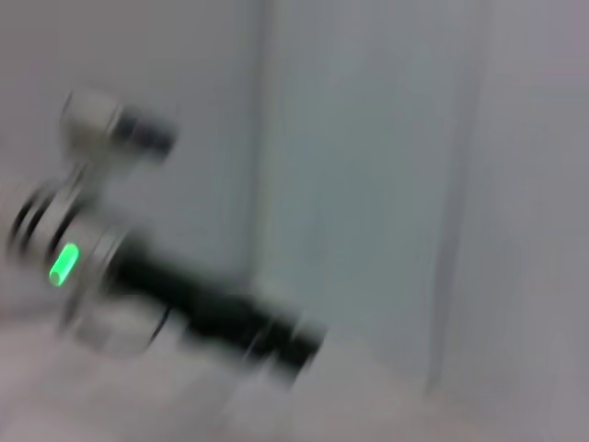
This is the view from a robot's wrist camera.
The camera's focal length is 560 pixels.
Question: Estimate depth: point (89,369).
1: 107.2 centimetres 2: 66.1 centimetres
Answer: 2

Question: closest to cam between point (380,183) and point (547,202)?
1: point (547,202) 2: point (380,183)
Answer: 1

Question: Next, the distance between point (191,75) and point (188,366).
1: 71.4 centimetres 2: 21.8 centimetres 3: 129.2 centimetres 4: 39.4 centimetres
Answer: 4

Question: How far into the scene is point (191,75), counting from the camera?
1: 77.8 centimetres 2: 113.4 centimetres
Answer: 1

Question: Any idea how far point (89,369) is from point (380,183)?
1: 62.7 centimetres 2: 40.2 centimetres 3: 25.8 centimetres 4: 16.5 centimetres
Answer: 2

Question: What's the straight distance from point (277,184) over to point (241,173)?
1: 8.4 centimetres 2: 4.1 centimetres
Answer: 1

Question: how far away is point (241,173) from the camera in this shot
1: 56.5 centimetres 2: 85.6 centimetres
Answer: 2

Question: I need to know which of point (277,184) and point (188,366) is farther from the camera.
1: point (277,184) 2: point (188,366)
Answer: 1

